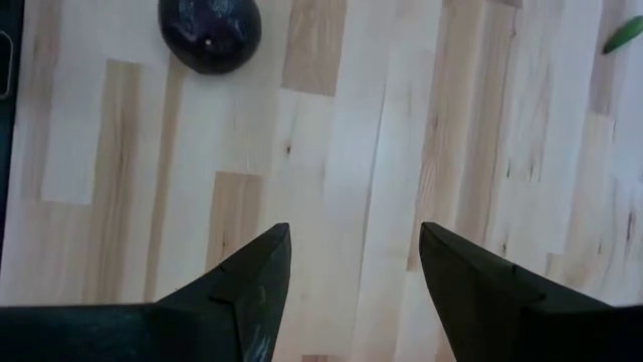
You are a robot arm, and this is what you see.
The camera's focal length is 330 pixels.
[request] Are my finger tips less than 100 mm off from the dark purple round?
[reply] No.
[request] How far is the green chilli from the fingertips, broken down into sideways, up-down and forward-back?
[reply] 286 mm right, then 72 mm up, then 266 mm forward.
